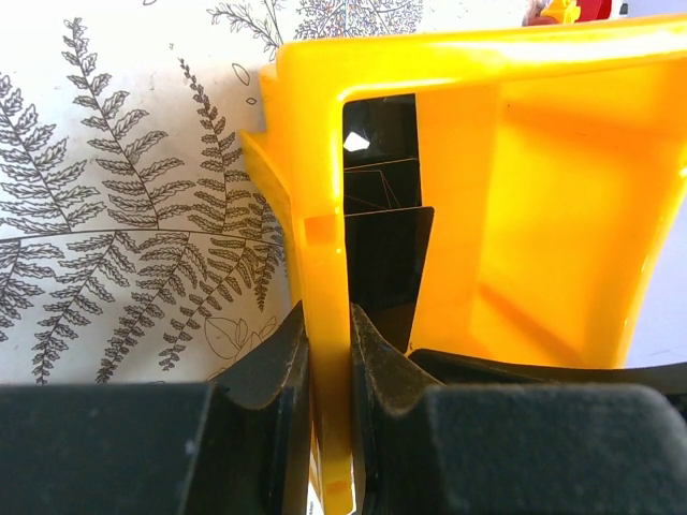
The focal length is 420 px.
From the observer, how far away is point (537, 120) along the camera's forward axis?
6.40 inches

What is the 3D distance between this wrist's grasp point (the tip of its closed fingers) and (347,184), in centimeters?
4.7

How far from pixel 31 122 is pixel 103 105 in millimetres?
17

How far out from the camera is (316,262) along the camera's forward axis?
0.091 meters

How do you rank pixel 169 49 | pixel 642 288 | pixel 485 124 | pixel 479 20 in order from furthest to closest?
pixel 479 20 > pixel 485 124 > pixel 642 288 > pixel 169 49

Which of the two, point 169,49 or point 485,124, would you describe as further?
point 485,124

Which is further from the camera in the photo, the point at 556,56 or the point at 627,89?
the point at 627,89

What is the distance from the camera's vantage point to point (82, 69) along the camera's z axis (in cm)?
10.0

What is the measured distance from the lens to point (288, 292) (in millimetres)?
187

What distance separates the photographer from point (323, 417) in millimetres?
112

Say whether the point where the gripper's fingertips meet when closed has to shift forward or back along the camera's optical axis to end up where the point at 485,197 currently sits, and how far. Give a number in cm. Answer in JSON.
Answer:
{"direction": "forward", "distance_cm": 4.3}

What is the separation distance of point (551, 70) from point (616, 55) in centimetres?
1.7

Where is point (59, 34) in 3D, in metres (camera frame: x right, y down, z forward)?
(-0.063, -0.052, 0.095)

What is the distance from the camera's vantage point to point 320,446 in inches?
4.62

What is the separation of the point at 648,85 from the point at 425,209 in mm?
81

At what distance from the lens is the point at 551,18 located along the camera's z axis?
0.331 m

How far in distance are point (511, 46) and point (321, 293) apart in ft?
0.214

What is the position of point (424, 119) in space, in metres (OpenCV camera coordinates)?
(0.035, -0.056, 0.167)

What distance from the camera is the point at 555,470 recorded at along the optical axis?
0.030m

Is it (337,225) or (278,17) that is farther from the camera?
(278,17)

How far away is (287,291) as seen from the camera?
7.31 inches

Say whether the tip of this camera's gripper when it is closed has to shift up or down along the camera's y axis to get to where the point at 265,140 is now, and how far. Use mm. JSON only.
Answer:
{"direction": "up", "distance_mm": 59}

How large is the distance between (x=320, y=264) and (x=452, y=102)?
112 millimetres

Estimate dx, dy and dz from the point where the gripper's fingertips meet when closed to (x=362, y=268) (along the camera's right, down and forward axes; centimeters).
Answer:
(1.3, -1.5, 2.3)

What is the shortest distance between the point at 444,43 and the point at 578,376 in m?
0.135

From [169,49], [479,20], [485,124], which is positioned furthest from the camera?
[479,20]

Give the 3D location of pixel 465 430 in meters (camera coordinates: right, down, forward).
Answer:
(0.010, 0.013, 0.032)
